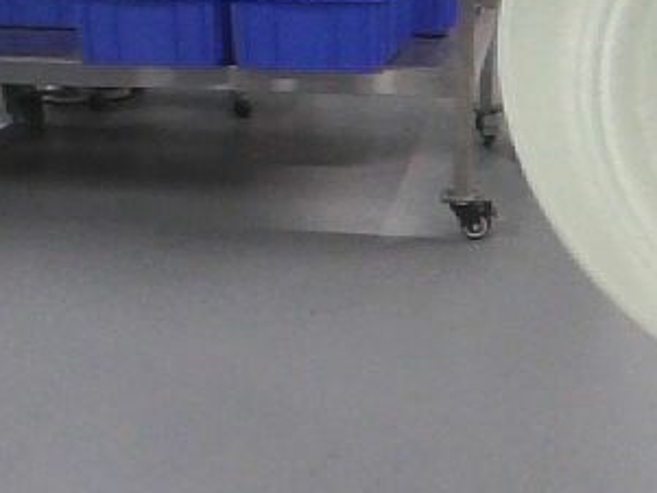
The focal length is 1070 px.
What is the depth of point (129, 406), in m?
1.854
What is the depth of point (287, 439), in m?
1.751
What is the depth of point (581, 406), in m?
1.761
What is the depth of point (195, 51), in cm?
239.1
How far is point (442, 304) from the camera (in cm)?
222.3
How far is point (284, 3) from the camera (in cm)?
236.4
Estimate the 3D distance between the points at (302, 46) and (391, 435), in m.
1.026
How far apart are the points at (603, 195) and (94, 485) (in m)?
1.506
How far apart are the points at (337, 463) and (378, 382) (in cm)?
24.9
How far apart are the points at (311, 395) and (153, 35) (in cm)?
94.2
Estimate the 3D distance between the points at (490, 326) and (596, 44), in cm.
183.6
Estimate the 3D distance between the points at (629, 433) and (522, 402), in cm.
19.5
